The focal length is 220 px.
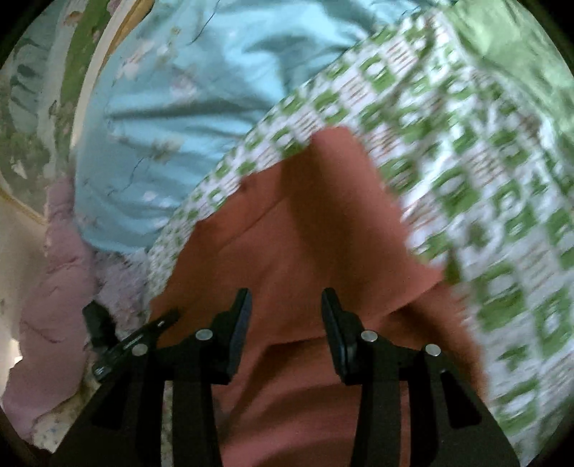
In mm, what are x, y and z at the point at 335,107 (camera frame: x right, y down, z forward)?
(65, -165, 243)

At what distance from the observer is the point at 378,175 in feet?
0.662

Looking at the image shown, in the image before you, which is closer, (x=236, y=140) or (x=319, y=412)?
(x=319, y=412)

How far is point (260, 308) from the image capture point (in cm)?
26.0

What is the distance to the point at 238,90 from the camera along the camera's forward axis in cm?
25.4

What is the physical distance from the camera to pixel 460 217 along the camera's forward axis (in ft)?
0.444

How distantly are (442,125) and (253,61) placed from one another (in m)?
0.242

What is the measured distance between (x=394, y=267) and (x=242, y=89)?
28.6 centimetres

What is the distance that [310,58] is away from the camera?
0.222m

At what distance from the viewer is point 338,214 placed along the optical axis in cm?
21.1

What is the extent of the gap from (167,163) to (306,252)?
0.321 m

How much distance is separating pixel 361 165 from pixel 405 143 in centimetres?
5.4

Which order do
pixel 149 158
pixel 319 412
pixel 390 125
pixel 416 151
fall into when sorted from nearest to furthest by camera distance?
1. pixel 319 412
2. pixel 416 151
3. pixel 390 125
4. pixel 149 158

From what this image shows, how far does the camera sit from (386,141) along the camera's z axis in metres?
0.203

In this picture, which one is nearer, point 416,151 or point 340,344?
point 340,344

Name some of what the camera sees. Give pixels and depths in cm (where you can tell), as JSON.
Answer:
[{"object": "patterned sheet", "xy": [466, 161], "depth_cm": 13.8}, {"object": "pink fluffy cloth", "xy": [53, 287]}]

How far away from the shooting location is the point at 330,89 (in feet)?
0.755

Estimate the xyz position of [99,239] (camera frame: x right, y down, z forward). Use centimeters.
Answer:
(-62.7, 0.9, 55.2)
